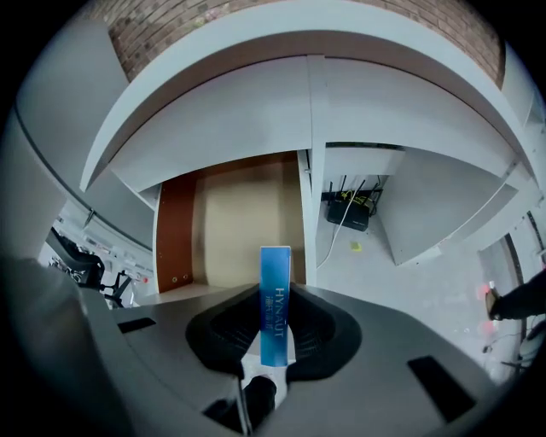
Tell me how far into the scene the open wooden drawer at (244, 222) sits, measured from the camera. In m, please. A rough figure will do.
Its depth is about 0.28 meters.
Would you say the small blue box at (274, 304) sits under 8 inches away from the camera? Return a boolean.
True
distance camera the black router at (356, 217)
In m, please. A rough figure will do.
The depth is 0.78 meters.
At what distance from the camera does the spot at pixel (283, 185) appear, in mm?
About 273 millimeters.
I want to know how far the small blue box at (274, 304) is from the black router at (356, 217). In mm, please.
roughly 888 millimeters
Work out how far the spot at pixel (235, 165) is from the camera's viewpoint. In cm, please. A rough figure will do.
It's about 29 centimeters away.
